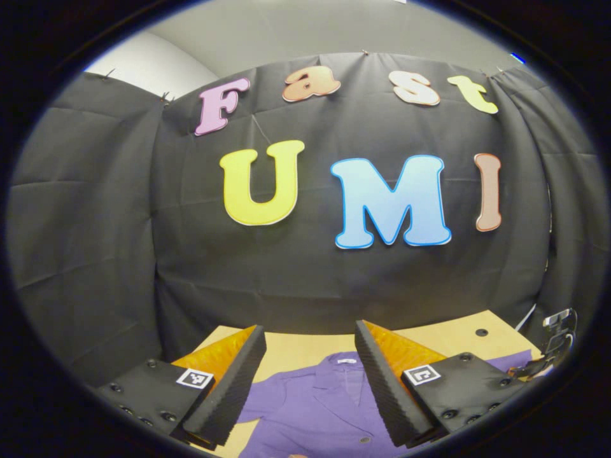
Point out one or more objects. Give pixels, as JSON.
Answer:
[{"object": "shirt", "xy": [314, 407]}]

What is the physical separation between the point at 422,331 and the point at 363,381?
1.058 ft

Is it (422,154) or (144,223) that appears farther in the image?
(144,223)

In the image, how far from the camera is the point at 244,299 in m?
0.825

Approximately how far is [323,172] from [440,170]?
0.462 meters

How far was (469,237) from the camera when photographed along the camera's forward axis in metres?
0.609

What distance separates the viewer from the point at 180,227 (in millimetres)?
914

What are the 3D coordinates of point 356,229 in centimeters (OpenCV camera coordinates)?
(18.3, 0.3, 70.8)

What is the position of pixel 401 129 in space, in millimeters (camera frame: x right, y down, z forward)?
(383, -461, 665)

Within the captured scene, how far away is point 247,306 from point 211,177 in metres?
0.692

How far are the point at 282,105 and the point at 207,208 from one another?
0.653m

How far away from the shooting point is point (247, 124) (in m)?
0.822

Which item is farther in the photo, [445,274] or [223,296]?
[223,296]

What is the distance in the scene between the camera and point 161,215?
943 mm

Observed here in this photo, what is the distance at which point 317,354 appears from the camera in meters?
0.601

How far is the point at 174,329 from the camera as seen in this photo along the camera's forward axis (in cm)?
100.4

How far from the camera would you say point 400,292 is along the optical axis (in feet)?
2.226
